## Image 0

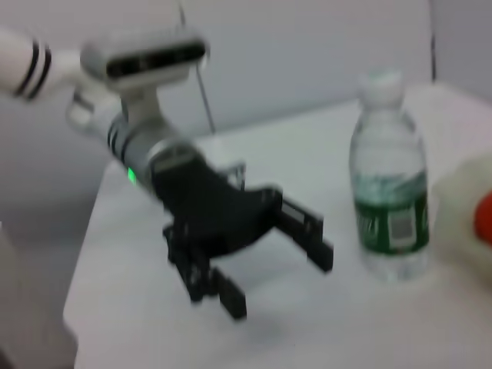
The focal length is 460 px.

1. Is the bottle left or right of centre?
right
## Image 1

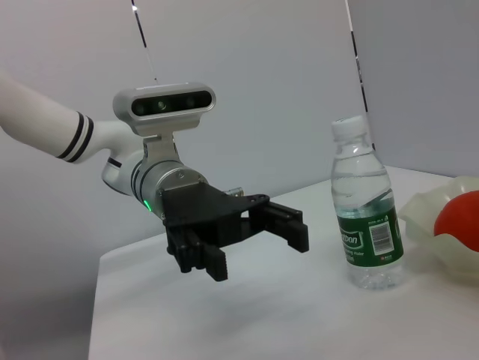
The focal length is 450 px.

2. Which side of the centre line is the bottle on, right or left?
right
